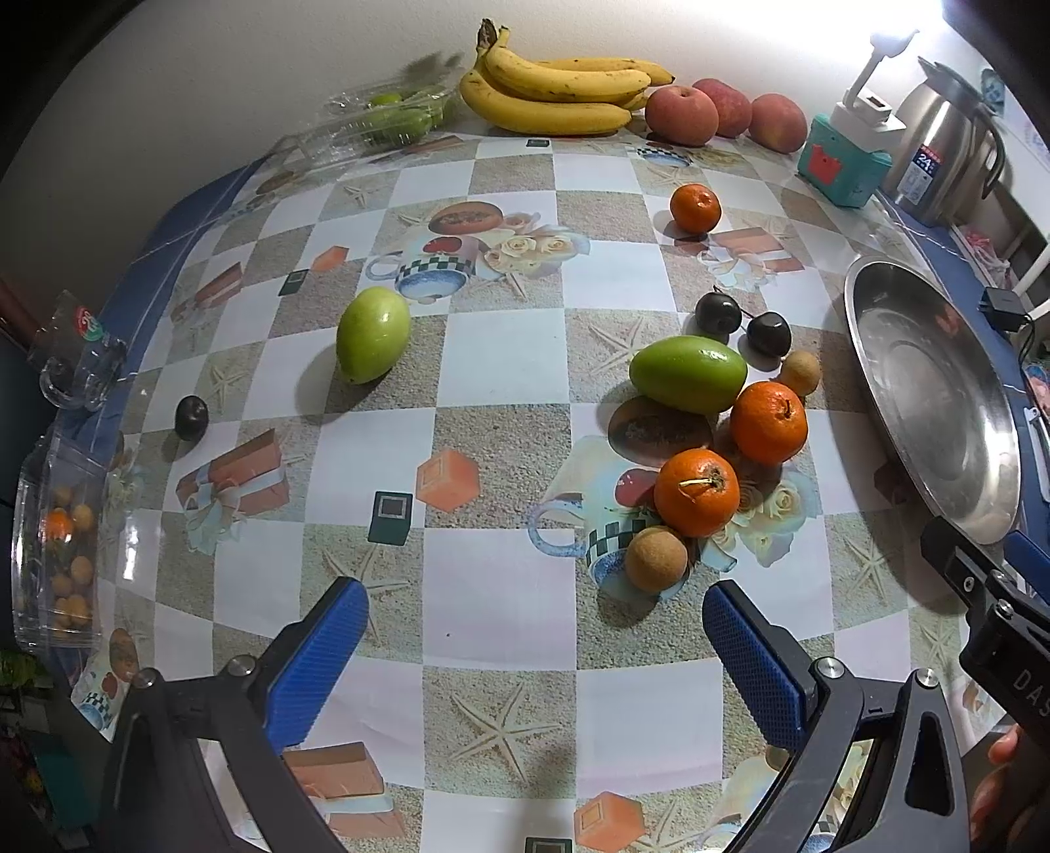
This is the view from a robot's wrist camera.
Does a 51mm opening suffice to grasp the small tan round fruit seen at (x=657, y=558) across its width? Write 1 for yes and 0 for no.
1

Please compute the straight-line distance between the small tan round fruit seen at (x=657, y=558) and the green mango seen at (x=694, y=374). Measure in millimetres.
82mm

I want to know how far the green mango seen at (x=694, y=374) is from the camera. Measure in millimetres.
167mm

